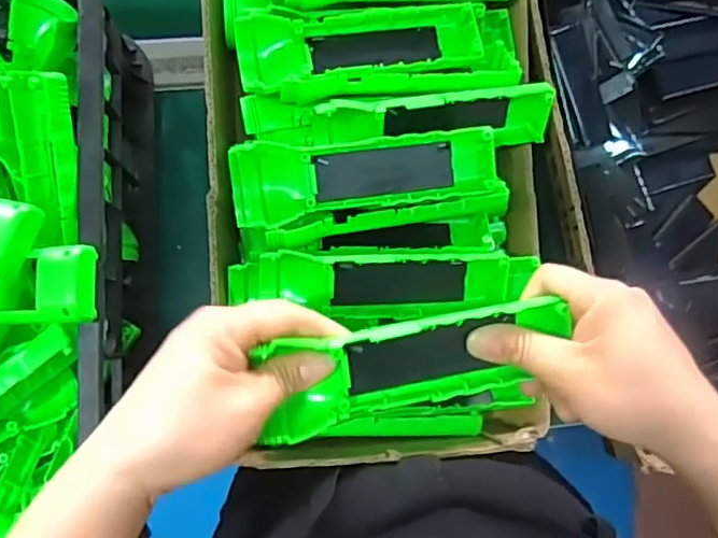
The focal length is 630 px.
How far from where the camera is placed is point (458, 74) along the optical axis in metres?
0.416

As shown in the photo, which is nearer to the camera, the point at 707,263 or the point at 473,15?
the point at 473,15

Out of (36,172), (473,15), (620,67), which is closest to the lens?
(36,172)

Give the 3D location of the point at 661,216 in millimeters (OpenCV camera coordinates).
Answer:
(247, -43, 513)

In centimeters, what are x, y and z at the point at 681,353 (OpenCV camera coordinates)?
(15.3, 4.0, 29.6)

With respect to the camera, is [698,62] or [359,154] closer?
[359,154]

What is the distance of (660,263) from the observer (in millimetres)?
510

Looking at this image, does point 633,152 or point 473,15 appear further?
point 633,152

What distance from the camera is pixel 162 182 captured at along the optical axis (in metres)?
0.494

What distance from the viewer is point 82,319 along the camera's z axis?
33.3cm

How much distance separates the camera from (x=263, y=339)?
291mm

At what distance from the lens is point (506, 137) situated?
45.5 centimetres

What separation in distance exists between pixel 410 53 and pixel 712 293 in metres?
0.310

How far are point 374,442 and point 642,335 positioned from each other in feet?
0.674

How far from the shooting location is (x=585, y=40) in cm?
49.2

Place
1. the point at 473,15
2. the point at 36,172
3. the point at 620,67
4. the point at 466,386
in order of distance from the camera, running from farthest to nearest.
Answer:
the point at 620,67 → the point at 473,15 → the point at 36,172 → the point at 466,386

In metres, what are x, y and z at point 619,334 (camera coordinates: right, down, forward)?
(0.120, 0.030, 0.288)

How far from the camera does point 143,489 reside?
254 mm

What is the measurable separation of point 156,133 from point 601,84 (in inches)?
13.84

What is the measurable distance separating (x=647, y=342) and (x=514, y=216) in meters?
0.197

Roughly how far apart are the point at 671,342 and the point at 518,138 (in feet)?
0.672

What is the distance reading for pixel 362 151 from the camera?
0.401m

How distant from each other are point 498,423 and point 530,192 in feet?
0.592
